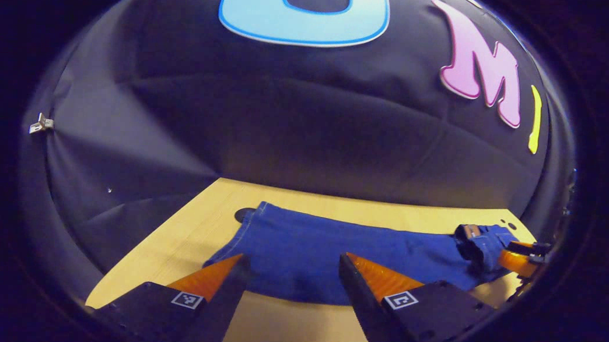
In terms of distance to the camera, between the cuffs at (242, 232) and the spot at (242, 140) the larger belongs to the spot at (242, 140).
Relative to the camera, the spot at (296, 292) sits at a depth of 0.21 meters.
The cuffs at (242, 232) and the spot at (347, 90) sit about 0.33 meters from each other.
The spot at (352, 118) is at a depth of 0.31 meters.
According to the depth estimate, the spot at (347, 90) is 0.27 meters from the camera.
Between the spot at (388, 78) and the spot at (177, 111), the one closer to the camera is the spot at (388, 78).
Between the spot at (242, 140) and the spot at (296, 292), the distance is 0.33 meters.
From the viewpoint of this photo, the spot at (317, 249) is 0.29 meters away.
